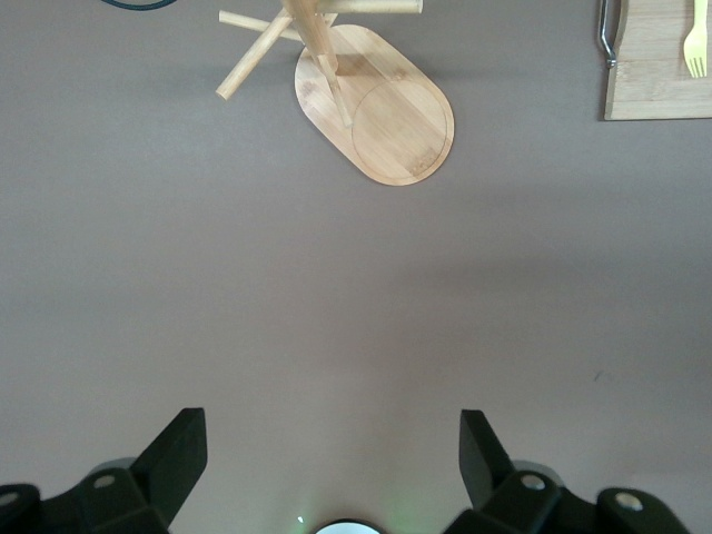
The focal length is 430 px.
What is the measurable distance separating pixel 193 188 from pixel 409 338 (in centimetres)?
36.5

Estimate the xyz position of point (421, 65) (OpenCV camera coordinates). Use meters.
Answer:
(0.076, -0.256, 0.532)

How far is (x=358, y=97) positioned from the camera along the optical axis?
21.01 inches

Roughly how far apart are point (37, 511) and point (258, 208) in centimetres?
50.5

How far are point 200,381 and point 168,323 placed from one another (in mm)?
101

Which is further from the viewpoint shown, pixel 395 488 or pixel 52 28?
pixel 395 488

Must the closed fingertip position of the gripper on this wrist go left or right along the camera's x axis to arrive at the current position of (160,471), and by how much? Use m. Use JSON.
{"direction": "left", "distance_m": 0.044}

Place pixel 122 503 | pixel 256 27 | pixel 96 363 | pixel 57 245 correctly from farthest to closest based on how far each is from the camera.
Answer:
pixel 96 363, pixel 57 245, pixel 256 27, pixel 122 503

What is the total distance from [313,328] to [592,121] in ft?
1.514

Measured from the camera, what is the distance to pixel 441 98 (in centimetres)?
53.1

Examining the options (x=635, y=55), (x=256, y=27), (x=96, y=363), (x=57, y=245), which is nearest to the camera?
(x=256, y=27)

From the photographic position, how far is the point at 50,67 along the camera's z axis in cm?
53.9

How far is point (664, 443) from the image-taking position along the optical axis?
662mm

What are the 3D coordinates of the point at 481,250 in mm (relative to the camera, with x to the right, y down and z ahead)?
(166, -29, 590)

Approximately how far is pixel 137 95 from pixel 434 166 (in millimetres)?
390

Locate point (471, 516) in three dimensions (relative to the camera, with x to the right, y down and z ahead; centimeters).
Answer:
(2.2, 4.9, 8.6)

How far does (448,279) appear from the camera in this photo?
1.973 feet

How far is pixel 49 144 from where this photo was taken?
1.846 feet

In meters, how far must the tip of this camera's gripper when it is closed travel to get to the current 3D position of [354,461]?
0.568

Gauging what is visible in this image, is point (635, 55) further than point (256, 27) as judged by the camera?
Yes

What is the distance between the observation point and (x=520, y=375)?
0.637 m

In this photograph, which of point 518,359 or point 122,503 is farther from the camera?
point 518,359

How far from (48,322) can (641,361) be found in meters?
0.872

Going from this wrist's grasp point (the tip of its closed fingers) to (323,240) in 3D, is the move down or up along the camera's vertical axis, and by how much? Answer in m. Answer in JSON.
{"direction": "up", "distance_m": 0.105}

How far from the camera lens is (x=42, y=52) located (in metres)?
0.535

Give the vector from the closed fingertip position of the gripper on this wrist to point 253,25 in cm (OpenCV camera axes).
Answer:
(-8.8, -29.0, 23.0)

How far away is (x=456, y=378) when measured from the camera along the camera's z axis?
0.640m
